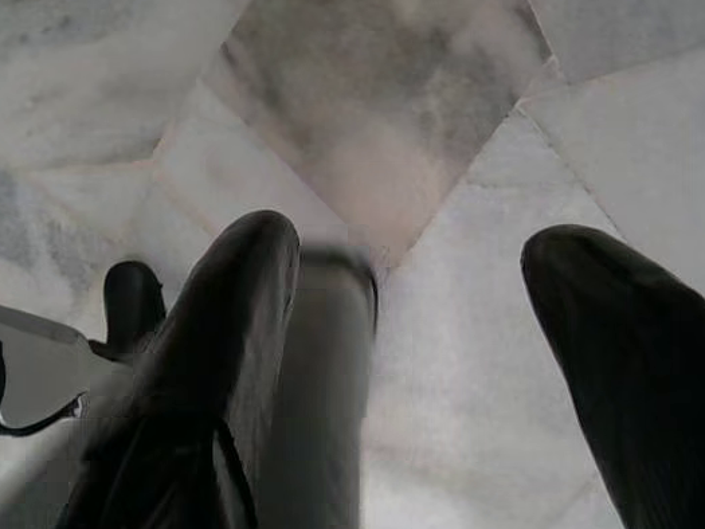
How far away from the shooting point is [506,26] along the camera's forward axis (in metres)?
0.595

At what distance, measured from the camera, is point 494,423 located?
2.059 ft

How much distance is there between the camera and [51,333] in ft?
1.355

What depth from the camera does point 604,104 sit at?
1.962 feet

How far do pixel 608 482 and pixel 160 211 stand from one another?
61.2cm

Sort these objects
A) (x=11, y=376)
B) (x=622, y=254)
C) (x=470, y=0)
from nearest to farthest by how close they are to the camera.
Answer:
(x=622, y=254) → (x=11, y=376) → (x=470, y=0)

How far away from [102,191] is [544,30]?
525mm

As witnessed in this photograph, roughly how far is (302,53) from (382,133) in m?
0.125

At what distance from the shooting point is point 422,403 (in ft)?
2.066

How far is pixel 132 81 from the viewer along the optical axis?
0.614 metres

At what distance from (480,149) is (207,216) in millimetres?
314

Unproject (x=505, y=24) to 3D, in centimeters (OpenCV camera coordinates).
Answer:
(16.5, -25.8, 59.5)

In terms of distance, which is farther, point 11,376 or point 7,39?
point 7,39

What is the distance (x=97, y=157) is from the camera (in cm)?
62.4

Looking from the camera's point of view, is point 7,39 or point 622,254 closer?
point 622,254

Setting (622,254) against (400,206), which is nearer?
(622,254)

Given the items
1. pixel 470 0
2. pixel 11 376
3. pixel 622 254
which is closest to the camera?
pixel 622 254

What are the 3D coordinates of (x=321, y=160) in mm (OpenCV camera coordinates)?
(-34, -116, 613)

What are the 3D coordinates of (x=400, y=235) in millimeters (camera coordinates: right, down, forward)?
(54, -32, 617)

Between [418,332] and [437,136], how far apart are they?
21.9cm

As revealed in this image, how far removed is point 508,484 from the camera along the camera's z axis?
0.633 m

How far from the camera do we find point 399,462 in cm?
63.6

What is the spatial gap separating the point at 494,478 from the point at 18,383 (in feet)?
1.640
